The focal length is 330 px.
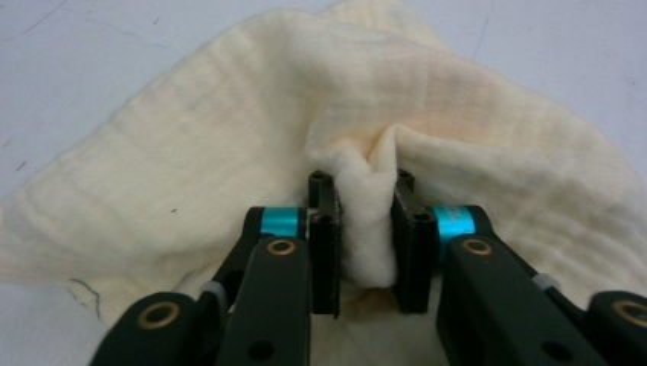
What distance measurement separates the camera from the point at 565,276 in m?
0.09

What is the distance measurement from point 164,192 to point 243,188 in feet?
0.08

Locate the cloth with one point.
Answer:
(229, 130)

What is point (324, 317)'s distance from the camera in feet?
0.29

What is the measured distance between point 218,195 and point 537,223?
9.7cm

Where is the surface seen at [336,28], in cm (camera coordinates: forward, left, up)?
(12.3, -0.5, 5.8)

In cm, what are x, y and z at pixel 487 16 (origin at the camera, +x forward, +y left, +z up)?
(15.1, -7.5, 7.6)

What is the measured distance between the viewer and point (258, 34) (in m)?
0.13

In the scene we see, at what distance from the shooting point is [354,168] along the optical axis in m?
0.10

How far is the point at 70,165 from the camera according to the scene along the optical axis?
4.15 inches

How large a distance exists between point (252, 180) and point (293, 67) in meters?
0.04

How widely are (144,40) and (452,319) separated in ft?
0.56

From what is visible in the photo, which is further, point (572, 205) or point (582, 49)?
point (582, 49)

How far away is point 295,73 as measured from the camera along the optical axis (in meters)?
0.12

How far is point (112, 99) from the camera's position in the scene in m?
0.14

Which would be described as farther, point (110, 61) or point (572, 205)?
point (110, 61)

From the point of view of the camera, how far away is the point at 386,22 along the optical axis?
0.466ft
